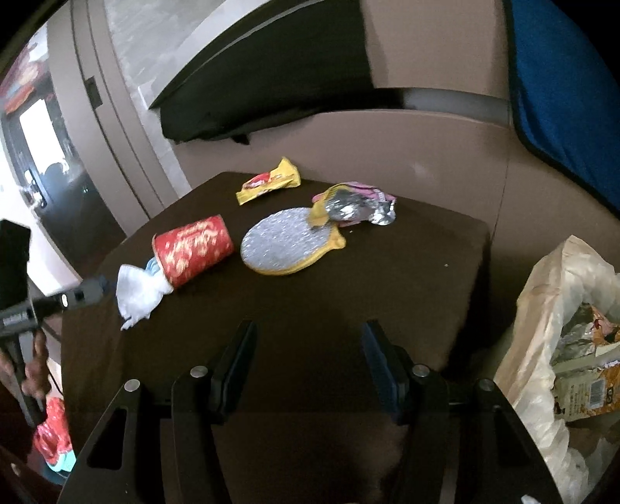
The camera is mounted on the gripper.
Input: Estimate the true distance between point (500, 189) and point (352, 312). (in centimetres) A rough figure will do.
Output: 21 centimeters.
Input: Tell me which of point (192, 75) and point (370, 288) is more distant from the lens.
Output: Point (192, 75).
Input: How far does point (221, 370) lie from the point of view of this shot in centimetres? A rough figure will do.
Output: 7 centimeters.
